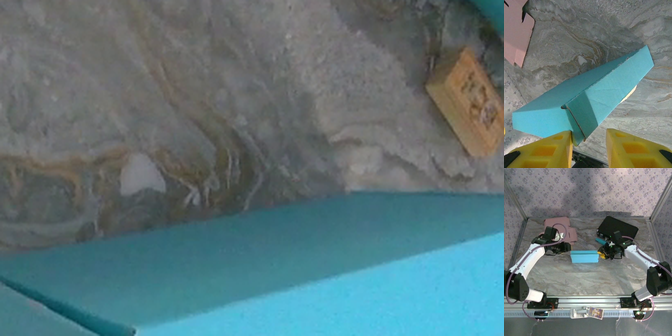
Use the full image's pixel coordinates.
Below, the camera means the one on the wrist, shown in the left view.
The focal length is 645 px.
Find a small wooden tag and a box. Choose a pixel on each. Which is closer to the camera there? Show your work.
Small wooden tag: at (468, 100), depth ≈ 35.5 cm
Box: at (305, 317), depth ≈ 14.3 cm
Comparison: 14.3 < 35.5
Closer to the camera: box
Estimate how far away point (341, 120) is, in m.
0.326
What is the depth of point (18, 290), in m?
0.176
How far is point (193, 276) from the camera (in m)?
0.166
